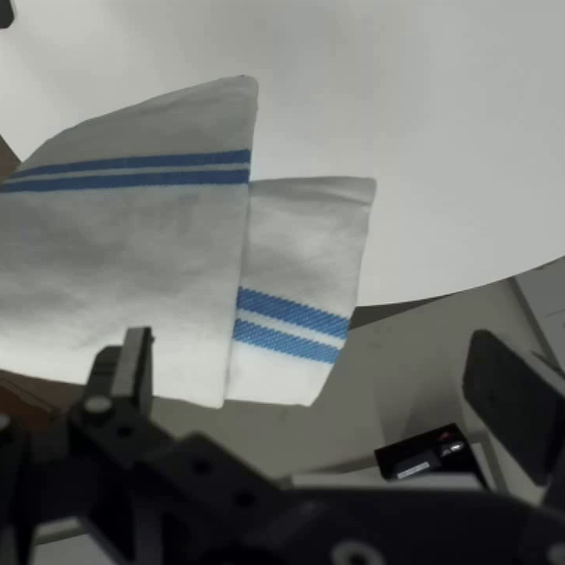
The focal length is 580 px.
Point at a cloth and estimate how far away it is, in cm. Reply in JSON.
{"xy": [308, 228], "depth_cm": 26.2}
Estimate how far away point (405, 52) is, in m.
0.584
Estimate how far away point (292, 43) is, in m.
0.592
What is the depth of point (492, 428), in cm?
14.9
